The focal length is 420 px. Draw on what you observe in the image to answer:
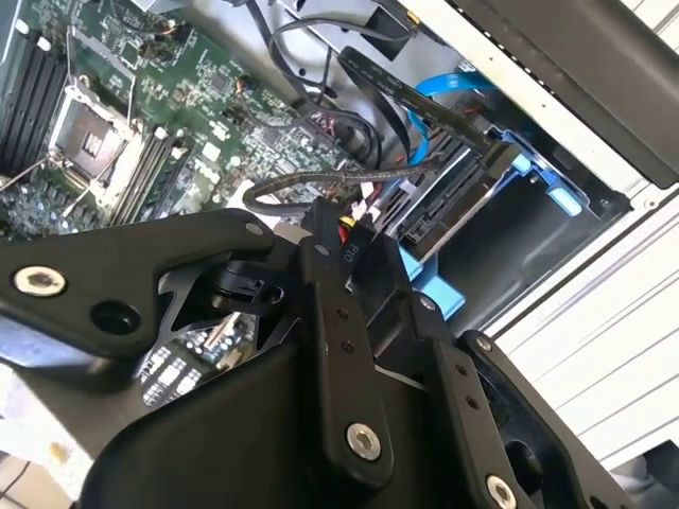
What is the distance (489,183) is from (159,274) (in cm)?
16.6

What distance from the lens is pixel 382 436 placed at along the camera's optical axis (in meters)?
0.07

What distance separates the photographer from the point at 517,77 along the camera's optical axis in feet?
0.54

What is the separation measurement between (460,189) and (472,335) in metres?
0.10

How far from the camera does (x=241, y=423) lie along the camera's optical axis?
0.220 feet

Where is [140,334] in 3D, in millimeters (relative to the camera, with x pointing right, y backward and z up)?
(-32, -68, -13)

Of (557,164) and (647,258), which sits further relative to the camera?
(647,258)

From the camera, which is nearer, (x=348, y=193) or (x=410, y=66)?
(x=410, y=66)

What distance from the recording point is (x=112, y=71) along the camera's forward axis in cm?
36.3

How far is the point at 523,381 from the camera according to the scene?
0.355 feet

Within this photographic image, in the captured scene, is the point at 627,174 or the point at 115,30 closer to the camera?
the point at 627,174

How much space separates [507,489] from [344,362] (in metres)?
0.03

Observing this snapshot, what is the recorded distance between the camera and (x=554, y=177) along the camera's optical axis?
192mm

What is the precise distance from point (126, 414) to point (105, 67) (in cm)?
38.8

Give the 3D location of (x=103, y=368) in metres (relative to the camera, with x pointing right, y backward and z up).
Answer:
(-0.036, -0.065, -0.018)

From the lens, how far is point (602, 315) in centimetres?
35.9

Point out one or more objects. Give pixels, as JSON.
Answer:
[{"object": "disk wire", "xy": [348, 221]}]

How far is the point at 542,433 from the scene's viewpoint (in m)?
0.09
